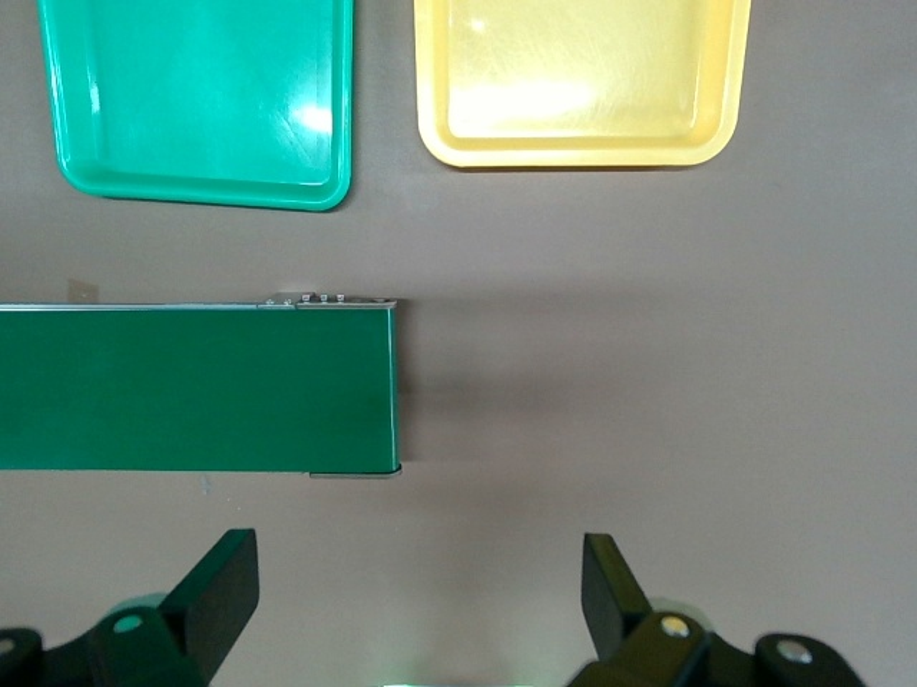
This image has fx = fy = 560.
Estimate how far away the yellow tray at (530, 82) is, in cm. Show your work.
Physical span: about 26.5 cm
Edge pixels: (417, 83), (740, 83)
Span in pixels = 740 - 417 = 323 px
Distance = focal length * physical span / span in pixels = 560 * 26.5 / 323 = 45.9 cm
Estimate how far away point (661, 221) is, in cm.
50.5
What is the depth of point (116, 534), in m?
0.597
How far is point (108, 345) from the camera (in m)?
0.468
